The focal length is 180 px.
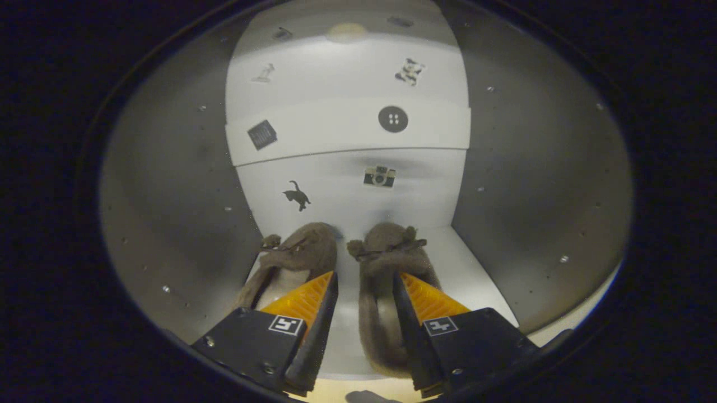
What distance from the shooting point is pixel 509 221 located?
0.552ft

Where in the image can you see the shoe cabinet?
(179,223)

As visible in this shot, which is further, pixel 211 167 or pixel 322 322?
pixel 211 167

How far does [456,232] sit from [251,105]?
387 millimetres

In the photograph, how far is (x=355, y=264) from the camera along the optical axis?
0.827 feet

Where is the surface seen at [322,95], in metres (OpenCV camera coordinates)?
(-0.050, -0.155, 0.175)

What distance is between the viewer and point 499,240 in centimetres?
18.7

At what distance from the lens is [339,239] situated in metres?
0.294

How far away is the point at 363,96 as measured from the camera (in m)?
0.181

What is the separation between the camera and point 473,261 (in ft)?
0.760

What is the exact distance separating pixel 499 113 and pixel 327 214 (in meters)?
0.284

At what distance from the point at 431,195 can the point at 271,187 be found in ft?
0.769

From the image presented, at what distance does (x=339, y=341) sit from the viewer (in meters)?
0.143

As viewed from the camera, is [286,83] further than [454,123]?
No

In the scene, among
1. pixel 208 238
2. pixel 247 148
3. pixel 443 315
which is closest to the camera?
pixel 443 315

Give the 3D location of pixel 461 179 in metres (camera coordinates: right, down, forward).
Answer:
(0.152, -0.053, 0.255)

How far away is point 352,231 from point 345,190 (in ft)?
0.270

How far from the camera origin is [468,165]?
9.22 inches
